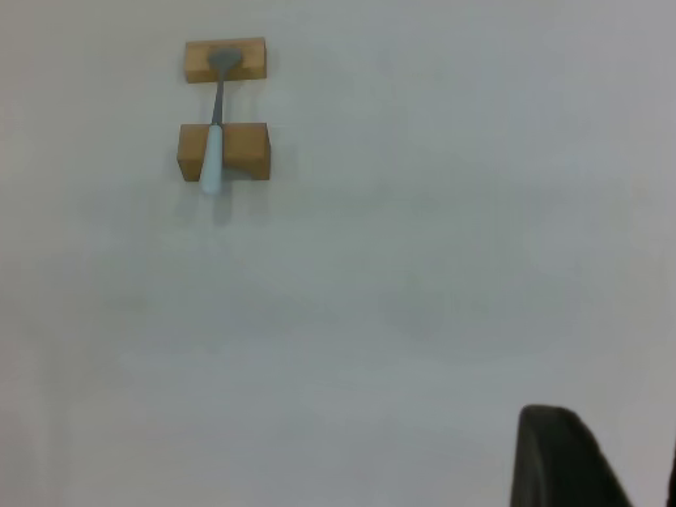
The scene depth at the spot at [224, 405] is 19.0 inches.
As far as I can tell, the spot at [4, 230] is 21.5 inches from the camera.
The camera sees the spot at [68, 21] at a depth of 25.2 inches.
The photo places the spot at [306, 131] at a depth of 23.0 inches.
Comparing the spot at [487, 25] and the spot at [11, 222], the smaller distance from the camera belongs to the spot at [11, 222].
As the crow flies, the spot at [212, 326] to the spot at [224, 405] is 2.1 inches.
